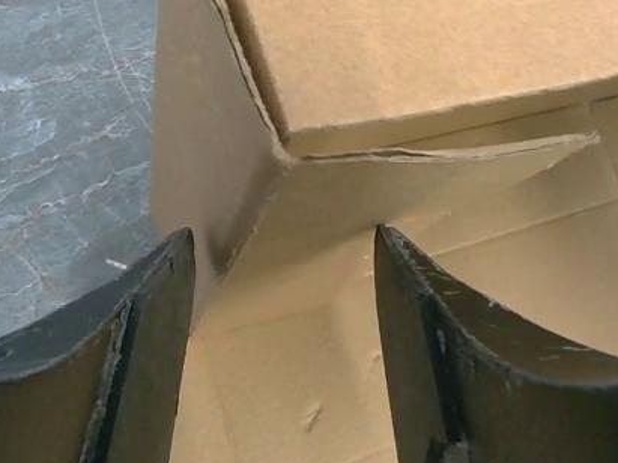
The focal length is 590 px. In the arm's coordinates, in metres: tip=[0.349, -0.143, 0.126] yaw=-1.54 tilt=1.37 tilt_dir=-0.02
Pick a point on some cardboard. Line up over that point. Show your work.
Cardboard: pixel (441, 39)
Going straight down, the gripper lands at: (282, 246)
Offset right in the picture ≈ 0.011 m
Offset up in the picture ≈ 0.015 m
Picture right, in the arm's axes = (cos(yaw), sin(yaw)) = (cos(-1.54), sin(-1.54)) = (0.031, -1.000)
Picture up, in the arm's axes = (-sin(yaw), cos(yaw)) = (1.000, 0.031)
Move = offset right * picture right + offset up * picture up = 0.011 * (0.031, -1.000) + 0.015 * (1.000, 0.031) = (0.015, -0.011) m
Target = tip + move = (0.349, -0.143) + (0.015, -0.011) = (0.364, -0.154) m
Distance to move = sqrt(0.015^2 + (-0.011)^2) = 0.019 m
Lined up before the move (within 0.02 m)? 0.019 < 0.02, so yes
